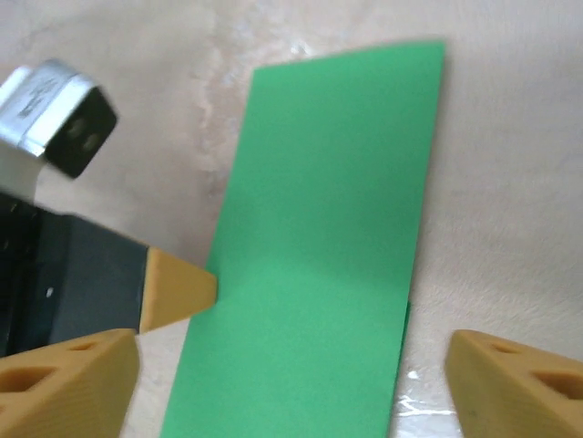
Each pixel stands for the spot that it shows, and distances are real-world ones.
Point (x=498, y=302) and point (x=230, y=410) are 13.9 centimeters apart.
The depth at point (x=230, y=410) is 18.5 centimeters.
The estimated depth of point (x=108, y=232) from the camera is 14.7 centimeters.
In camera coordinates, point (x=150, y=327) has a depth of 14.6 centimeters.
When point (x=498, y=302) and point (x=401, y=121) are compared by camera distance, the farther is point (x=401, y=121).
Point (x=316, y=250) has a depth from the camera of 16.8 centimeters.
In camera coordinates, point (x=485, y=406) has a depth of 7.6 centimeters.
